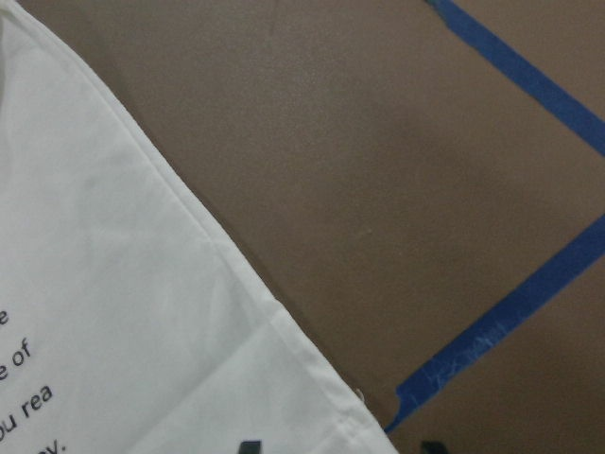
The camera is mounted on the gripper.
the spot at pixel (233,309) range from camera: 0.178 m
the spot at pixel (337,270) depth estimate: 0.174 m
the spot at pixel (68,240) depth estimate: 0.207 m
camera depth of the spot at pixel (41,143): 0.226 m
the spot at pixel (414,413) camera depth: 0.155 m
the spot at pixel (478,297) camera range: 0.158 m
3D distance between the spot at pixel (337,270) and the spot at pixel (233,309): 0.045 m
